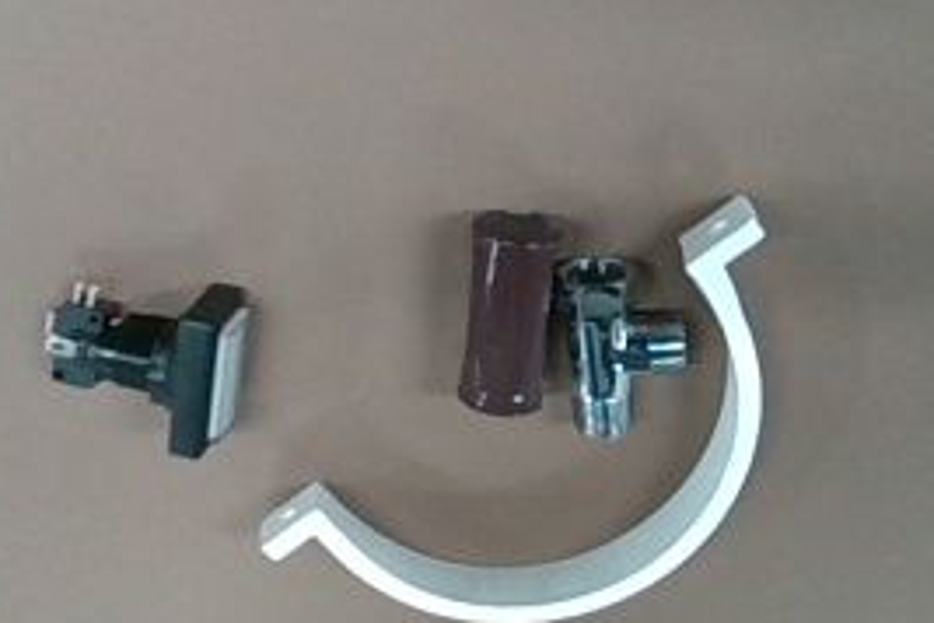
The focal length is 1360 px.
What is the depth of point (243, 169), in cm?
44.1
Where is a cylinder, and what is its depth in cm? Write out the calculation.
Pixel: (491, 313)
Edge pixels: (503, 416), (521, 213)
Size in pixels = sqrt((521 - 503)^2 + (416 - 213)^2) = 204 px
Physical size: about 6.5 cm
Distance from the camera = focal length * physical size / size in pixels = 1360 * 6.5 / 204 = 43.3 cm
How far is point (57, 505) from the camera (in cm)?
48.7
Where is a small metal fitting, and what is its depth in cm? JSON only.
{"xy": [603, 348], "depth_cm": 43.4}
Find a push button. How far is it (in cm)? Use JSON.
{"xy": [176, 365], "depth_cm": 43.2}
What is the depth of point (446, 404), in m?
0.465
